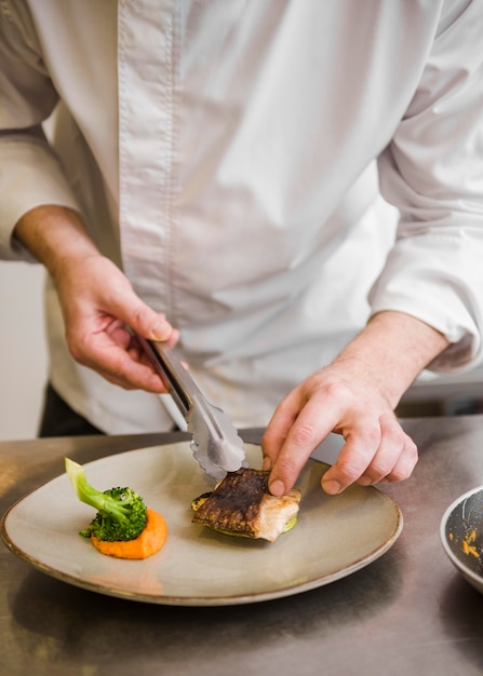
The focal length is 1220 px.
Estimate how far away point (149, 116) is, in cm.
109.4
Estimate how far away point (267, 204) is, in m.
1.112
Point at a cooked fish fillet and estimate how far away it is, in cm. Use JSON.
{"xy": [246, 507], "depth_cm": 86.0}
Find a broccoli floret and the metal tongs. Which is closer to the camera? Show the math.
Broccoli floret: pixel (109, 508), depth: about 84.3 cm
Metal tongs: pixel (198, 414), depth: about 92.8 cm
Compare the depths: 84.3 < 92.8
Closer to the camera: broccoli floret
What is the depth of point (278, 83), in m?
1.073
